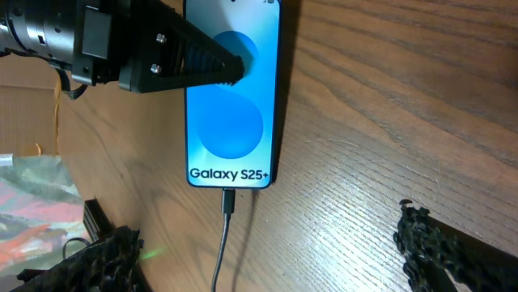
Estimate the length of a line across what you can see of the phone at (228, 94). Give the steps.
Physical size ~ 7.5 cm
Endpoints: (185, 94), (276, 94)
Apparent size = 276 - 185 = 91 px
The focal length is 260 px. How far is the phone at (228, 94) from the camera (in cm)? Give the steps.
Distance from the camera = focal length * physical size / apparent size = 260 * 7.5 / 91 = 21.4 cm
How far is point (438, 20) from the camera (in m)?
0.15
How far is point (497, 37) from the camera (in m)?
0.13
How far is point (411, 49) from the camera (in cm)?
15.9
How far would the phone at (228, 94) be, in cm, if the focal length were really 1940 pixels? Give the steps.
Distance from the camera = focal length * physical size / apparent size = 1940 * 7.5 / 91 = 159.9 cm
